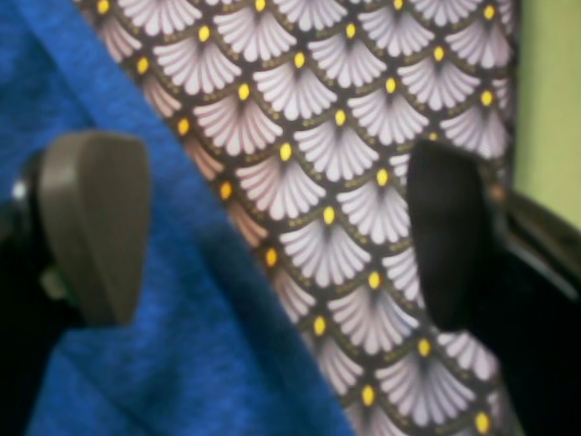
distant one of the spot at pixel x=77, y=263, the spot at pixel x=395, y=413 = spot at pixel x=395, y=413
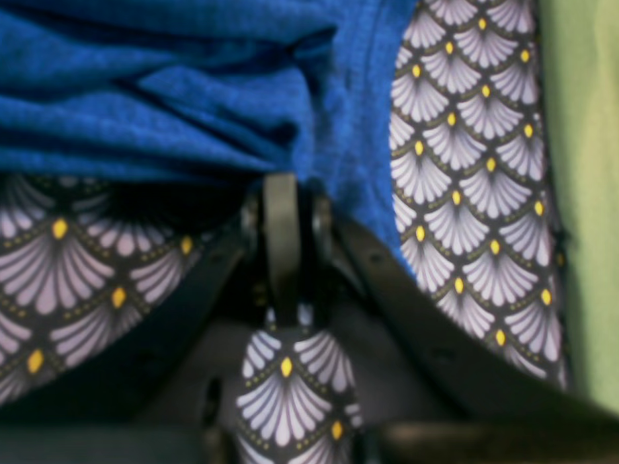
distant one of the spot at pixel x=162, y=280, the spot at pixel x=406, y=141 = spot at pixel x=406, y=141
